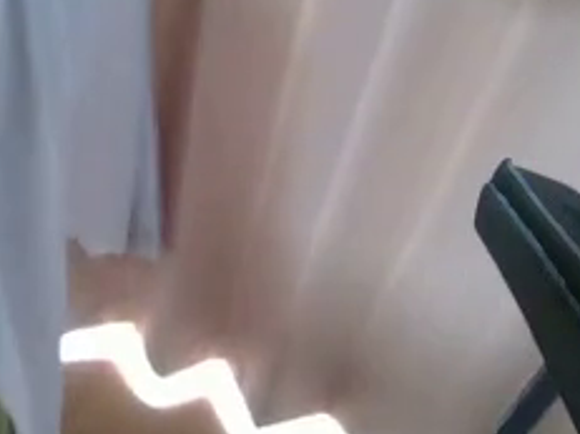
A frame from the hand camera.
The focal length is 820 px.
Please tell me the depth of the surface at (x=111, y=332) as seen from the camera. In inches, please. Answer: 49.5 inches.
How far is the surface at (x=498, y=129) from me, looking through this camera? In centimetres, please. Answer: 85.0 centimetres.
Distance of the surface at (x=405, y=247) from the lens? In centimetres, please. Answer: 99.2 centimetres.
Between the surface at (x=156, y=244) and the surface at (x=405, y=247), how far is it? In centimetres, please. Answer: 32.1 centimetres.
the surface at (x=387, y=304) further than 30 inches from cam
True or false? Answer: True.
